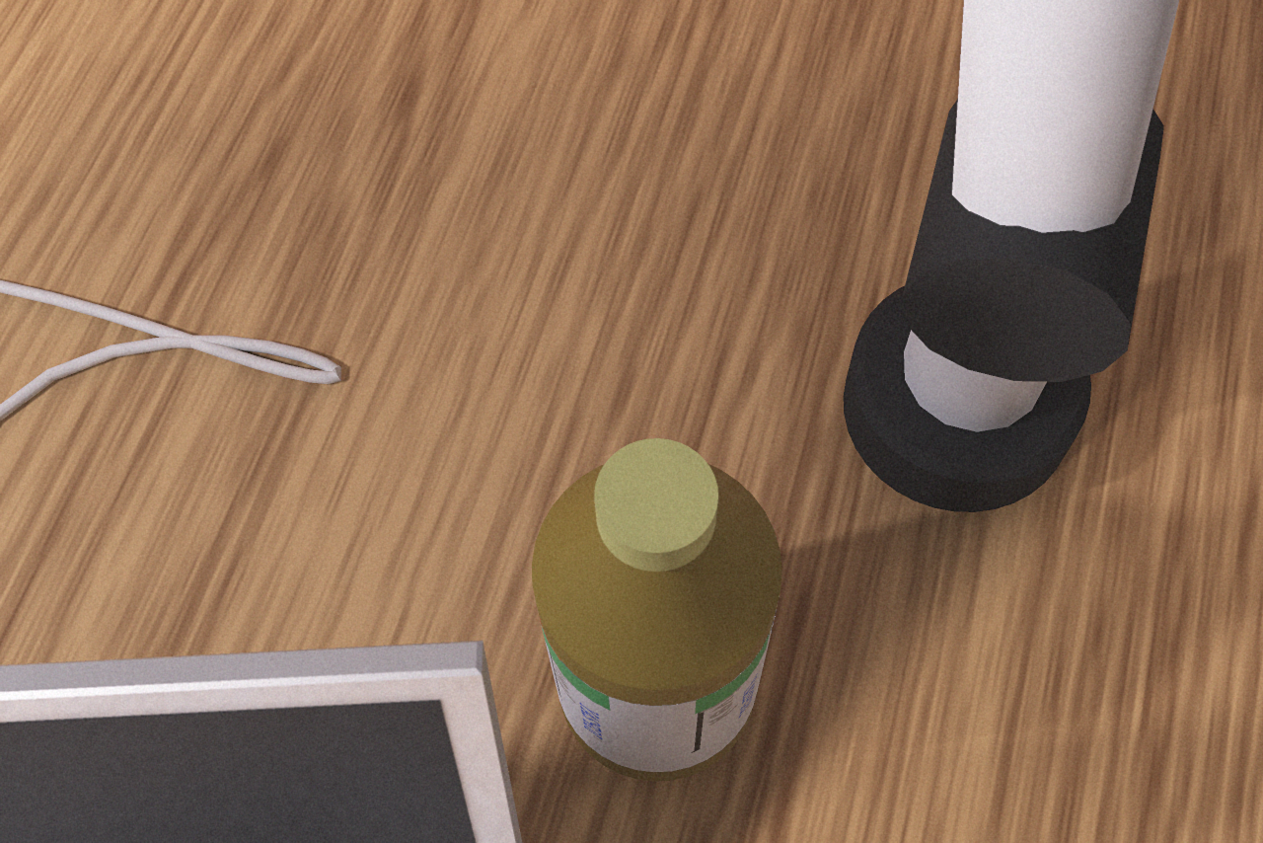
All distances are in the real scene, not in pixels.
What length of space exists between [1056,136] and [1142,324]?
0.225 meters

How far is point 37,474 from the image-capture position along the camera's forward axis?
20.84 inches

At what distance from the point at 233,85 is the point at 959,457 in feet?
1.141

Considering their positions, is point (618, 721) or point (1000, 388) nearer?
point (618, 721)

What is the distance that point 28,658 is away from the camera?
1.634ft

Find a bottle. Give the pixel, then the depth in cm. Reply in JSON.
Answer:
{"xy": [656, 608], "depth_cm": 35.7}

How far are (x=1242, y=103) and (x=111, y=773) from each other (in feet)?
1.700

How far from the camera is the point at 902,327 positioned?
510 millimetres

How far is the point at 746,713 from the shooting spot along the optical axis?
454mm

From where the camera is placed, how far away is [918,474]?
1.625ft

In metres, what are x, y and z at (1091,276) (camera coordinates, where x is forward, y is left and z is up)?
(0.380, -0.124, 0.039)

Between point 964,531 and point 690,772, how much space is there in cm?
13.4

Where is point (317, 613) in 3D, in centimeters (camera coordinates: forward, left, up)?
(50.3, 11.2, -6.9)

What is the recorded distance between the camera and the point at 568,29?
0.619 m

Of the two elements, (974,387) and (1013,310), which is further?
(974,387)

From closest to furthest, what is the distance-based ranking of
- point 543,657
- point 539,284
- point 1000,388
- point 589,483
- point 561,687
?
point 589,483, point 561,687, point 1000,388, point 543,657, point 539,284

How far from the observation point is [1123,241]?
0.390 m

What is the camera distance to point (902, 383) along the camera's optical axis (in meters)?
0.500
